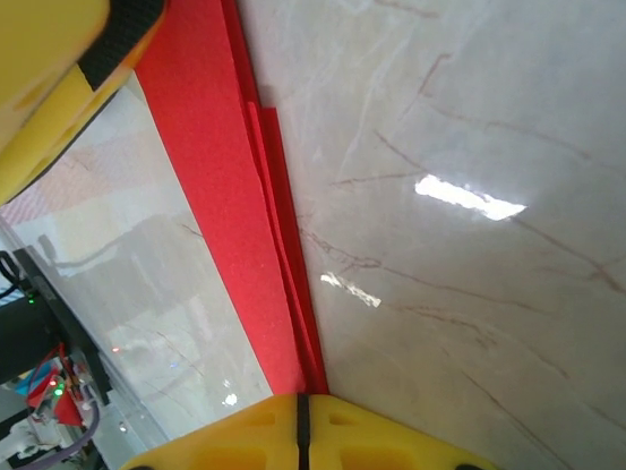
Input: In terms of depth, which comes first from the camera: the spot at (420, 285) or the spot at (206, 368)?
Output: the spot at (420, 285)
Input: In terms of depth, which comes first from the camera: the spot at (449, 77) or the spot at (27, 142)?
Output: the spot at (449, 77)
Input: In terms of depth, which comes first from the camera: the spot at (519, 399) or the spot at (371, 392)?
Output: the spot at (519, 399)
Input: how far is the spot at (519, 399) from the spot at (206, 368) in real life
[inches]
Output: 4.3 inches
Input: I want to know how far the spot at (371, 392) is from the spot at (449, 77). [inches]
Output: 2.1 inches
